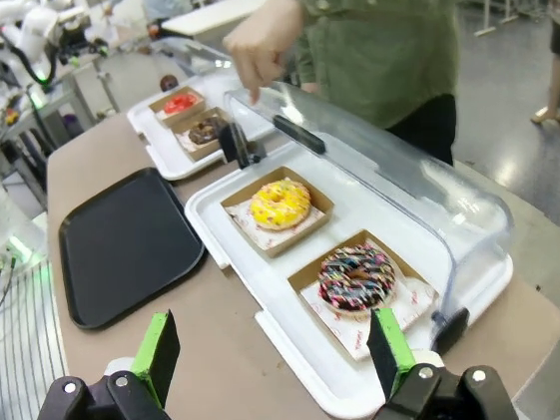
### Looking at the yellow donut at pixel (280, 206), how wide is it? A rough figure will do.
~9 centimeters.

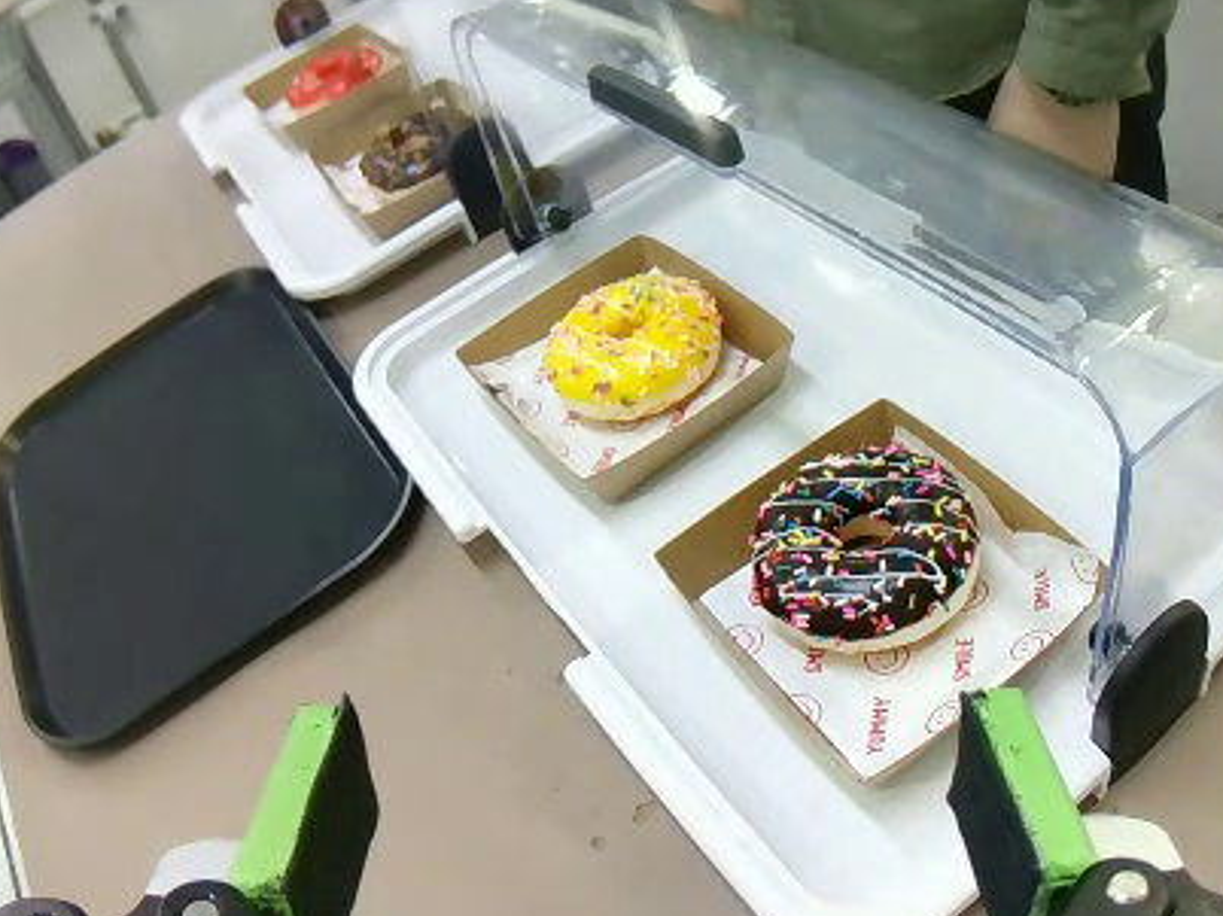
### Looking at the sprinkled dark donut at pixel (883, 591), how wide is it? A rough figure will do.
~9 centimeters.

